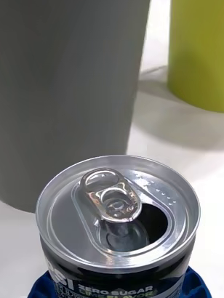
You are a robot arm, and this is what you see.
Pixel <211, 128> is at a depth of 37.6 centimeters.
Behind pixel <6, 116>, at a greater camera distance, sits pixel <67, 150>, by 3.0 centimeters.
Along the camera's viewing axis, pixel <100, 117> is 21.6 centimeters out.
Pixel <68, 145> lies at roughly 21.8 centimeters from the camera.
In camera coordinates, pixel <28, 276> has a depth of 22.7 centimeters.
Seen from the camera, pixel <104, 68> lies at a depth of 19.0 centimeters.
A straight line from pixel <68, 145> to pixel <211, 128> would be 22.9 centimeters long.
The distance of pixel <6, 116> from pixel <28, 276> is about 13.1 centimeters.
